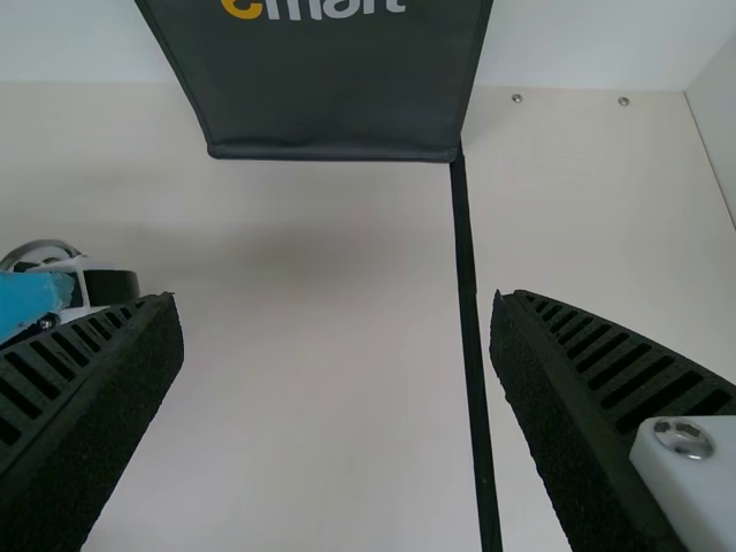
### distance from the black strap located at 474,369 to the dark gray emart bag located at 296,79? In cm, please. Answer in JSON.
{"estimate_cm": 32.7}

